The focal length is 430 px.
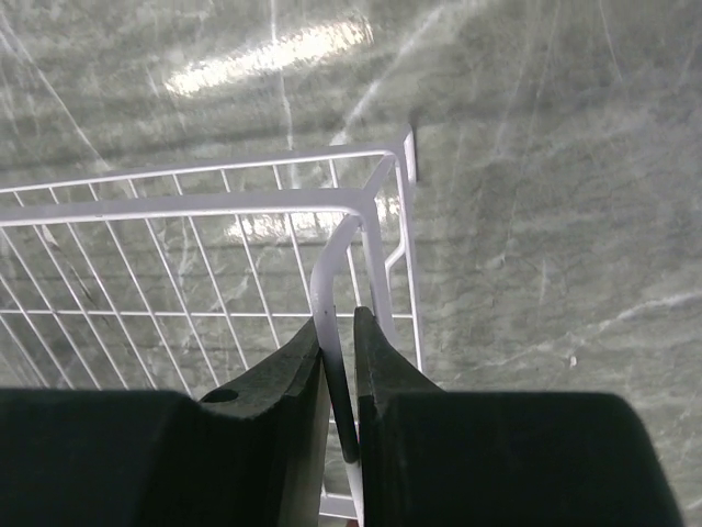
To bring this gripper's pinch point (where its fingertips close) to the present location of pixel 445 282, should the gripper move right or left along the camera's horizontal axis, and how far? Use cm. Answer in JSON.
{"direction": "right", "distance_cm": 5.6}

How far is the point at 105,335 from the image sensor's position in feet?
1.161

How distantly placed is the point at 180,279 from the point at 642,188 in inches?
11.04

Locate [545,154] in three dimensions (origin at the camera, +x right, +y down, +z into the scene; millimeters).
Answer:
(88, -51, 203)

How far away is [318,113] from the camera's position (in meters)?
0.219

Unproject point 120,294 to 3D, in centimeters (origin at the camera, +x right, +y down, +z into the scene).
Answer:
(-18.1, 2.5, 32.4)

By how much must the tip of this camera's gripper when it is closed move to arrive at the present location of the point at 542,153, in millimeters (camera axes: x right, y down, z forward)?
(92, -70, 54)

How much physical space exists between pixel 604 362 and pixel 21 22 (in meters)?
0.379

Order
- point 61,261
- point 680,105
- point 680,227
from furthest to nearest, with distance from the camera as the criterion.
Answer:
point 61,261
point 680,227
point 680,105

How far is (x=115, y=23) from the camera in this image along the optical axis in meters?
0.219

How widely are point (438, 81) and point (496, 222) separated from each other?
0.077 metres

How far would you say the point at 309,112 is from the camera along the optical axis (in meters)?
0.219

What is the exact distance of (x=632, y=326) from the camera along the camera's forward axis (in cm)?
23.8

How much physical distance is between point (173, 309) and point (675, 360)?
32.6 cm

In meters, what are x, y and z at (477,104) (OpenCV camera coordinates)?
(0.055, -0.072, 0.199)

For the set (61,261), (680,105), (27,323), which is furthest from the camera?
(27,323)

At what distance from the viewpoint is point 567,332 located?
9.82 inches

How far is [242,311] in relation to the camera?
0.302 m

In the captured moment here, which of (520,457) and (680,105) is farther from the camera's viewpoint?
(680,105)

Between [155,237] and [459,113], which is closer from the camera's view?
[459,113]

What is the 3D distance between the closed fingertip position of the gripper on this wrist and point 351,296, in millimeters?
129

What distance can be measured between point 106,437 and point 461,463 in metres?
0.027

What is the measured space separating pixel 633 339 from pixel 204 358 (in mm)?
295

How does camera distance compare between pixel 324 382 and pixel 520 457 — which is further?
pixel 324 382

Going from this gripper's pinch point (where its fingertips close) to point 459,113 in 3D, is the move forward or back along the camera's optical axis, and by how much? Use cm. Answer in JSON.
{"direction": "forward", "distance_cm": 5.4}

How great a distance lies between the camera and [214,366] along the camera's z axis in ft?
1.116

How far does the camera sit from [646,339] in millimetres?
240
